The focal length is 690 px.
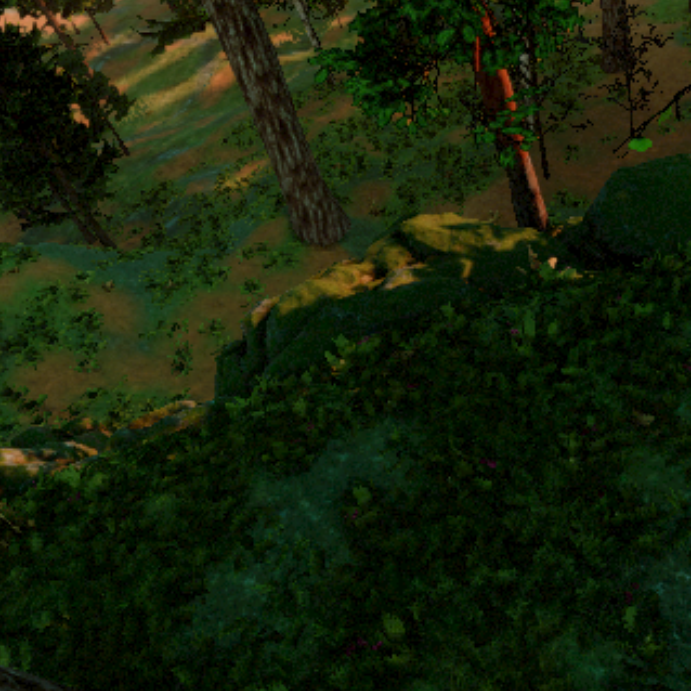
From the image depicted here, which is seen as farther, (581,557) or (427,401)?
(427,401)

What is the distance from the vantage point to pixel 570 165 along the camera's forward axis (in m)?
25.1

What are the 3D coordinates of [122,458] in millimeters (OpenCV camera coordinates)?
(-2995, 1537, 10611)

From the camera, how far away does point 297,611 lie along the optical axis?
7.21 metres

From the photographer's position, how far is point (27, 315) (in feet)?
76.6

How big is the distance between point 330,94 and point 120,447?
27.3m

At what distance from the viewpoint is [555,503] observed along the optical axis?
22.6 feet

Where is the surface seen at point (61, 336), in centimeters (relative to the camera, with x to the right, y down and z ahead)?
(-834, -36, 2315)

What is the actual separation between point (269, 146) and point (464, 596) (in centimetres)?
1924

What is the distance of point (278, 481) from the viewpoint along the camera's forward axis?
8.43 metres

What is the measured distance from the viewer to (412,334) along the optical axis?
32.2 feet

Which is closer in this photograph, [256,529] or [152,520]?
[256,529]

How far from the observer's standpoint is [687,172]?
11.9 metres

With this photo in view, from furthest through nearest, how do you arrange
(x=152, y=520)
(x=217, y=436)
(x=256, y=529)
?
(x=217, y=436) > (x=152, y=520) > (x=256, y=529)

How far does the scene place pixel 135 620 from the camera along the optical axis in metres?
7.86

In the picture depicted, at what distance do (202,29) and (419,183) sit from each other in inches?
975

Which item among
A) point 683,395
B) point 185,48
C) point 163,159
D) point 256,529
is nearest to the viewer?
point 683,395

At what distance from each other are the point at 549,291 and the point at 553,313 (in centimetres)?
48

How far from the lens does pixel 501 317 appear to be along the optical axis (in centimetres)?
914

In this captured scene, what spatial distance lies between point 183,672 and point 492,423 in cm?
390

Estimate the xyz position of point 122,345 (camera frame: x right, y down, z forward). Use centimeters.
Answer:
(-667, -9, 2334)

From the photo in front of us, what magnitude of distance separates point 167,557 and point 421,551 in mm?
2894

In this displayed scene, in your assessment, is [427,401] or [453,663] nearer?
[453,663]
